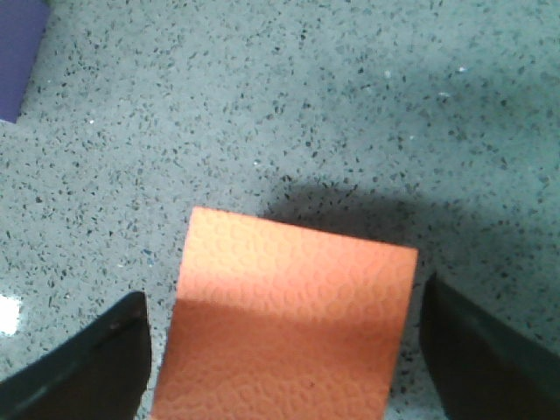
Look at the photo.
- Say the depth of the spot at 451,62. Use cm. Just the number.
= 16.8
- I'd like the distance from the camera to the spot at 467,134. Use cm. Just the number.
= 16.3
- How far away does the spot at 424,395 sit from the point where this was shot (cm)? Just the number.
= 15.4
